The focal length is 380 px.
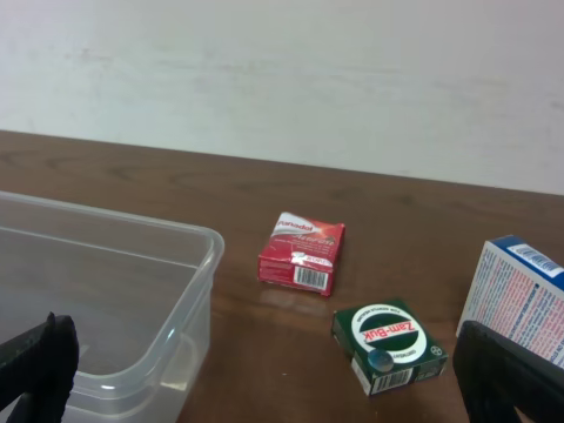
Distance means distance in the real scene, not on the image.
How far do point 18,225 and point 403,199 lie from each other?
454 millimetres

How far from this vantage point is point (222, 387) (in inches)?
10.60

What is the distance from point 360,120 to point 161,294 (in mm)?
404

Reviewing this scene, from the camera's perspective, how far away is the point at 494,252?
27.3cm

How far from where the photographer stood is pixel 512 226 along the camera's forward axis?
49.5 cm

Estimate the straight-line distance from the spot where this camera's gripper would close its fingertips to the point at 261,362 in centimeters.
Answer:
21.1

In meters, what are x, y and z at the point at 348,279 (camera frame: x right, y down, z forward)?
(0.065, 0.067, 0.382)

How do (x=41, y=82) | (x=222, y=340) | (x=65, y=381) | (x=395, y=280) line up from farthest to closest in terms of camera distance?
1. (x=41, y=82)
2. (x=395, y=280)
3. (x=222, y=340)
4. (x=65, y=381)

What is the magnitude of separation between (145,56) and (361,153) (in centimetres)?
36.8

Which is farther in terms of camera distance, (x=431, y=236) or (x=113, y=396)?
(x=431, y=236)

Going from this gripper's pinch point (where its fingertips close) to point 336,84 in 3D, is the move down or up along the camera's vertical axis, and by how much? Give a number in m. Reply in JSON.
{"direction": "up", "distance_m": 0.219}

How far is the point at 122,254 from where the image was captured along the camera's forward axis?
0.934 feet

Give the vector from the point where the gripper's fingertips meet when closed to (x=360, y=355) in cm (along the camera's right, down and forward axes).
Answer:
(6.0, 6.8, 18.0)

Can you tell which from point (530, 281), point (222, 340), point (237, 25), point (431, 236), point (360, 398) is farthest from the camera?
point (237, 25)

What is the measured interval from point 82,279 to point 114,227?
7.2cm

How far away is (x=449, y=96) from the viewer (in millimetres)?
542

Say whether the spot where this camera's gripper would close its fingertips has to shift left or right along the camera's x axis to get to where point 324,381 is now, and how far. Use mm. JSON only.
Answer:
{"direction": "right", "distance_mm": 35}

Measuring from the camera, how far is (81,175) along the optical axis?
1.763ft

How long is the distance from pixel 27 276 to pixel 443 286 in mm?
388

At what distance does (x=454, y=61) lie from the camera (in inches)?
20.44

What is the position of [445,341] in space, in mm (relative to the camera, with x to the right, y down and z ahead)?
(136, 108, 322)

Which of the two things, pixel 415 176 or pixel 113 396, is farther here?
pixel 415 176

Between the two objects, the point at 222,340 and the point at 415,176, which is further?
the point at 415,176

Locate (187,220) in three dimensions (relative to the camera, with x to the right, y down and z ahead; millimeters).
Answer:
(-114, 11, 454)

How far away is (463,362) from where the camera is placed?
94 mm

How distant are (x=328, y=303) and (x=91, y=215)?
0.702 feet

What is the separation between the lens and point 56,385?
8.5 cm
